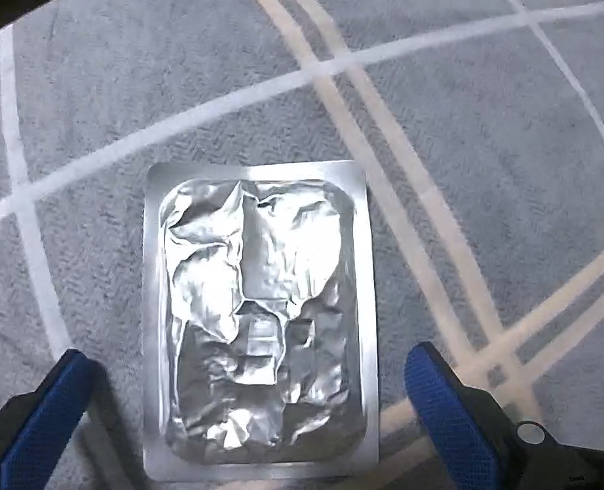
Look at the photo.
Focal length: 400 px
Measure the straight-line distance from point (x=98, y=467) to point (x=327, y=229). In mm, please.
102 mm or so.
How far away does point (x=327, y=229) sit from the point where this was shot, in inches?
4.6 in.
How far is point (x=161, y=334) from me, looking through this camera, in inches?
Approximately 4.3 in.
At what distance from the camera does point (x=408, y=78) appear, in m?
Depth: 0.145 m.
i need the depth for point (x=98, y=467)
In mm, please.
Point (x=98, y=467) sits about 99 mm away.
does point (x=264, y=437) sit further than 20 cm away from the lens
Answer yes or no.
no
